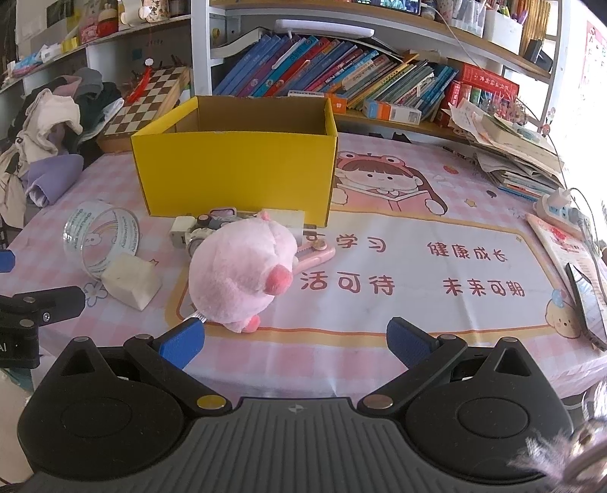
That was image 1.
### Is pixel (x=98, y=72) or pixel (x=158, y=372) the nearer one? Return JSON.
{"value": "pixel (x=158, y=372)"}

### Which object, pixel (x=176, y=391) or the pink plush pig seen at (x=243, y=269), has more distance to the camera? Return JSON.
{"value": "pink plush pig seen at (x=243, y=269)"}

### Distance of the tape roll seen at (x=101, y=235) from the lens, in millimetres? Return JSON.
{"value_mm": 321}

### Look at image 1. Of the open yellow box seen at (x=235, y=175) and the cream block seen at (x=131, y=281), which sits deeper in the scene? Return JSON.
{"value": "open yellow box"}

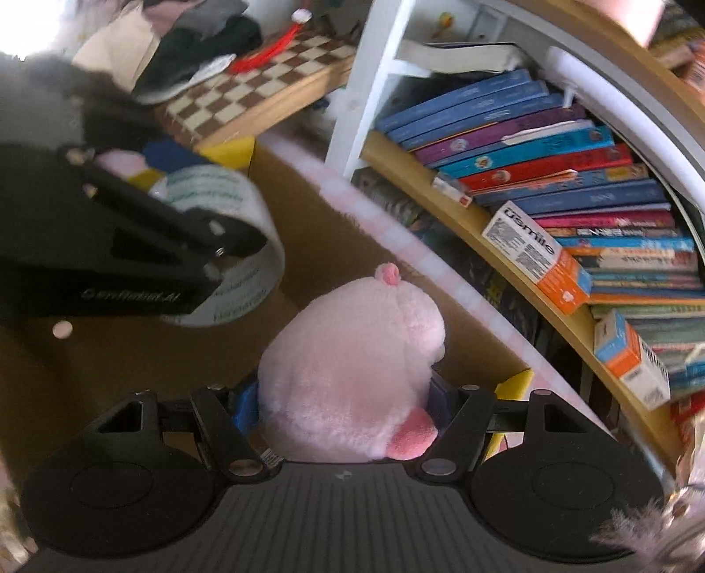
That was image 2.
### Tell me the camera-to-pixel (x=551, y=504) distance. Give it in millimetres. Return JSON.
{"value_mm": 40}

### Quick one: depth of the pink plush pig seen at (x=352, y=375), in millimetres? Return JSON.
{"value_mm": 105}

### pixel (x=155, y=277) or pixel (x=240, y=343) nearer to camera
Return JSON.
{"value": "pixel (x=155, y=277)"}

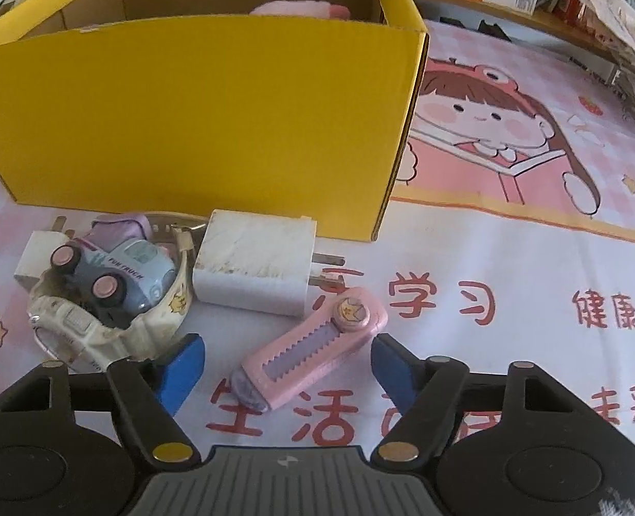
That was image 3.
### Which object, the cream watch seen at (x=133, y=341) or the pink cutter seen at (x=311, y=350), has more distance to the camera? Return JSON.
{"value": "pink cutter"}

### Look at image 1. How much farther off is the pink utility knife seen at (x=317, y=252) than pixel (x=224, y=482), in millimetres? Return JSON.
{"value_mm": 263}

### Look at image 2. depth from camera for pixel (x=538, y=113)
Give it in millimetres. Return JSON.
{"value_mm": 285}

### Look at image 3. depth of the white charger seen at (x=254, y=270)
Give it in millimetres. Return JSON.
{"value_mm": 162}

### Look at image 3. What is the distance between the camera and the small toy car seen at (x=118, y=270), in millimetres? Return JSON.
{"value_mm": 138}

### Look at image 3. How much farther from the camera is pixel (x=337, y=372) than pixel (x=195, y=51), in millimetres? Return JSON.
{"value_mm": 47}

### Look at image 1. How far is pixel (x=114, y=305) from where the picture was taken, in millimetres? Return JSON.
{"value_mm": 243}

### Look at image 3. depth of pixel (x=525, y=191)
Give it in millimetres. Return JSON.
{"value_mm": 244}

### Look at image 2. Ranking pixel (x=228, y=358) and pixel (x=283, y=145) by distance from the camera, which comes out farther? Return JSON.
{"value": "pixel (x=283, y=145)"}

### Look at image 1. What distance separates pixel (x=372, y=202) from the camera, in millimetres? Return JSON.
{"value_mm": 400}

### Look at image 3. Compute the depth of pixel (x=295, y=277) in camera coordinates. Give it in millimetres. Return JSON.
{"value_mm": 162}

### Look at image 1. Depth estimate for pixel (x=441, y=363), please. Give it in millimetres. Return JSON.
{"value_mm": 66}

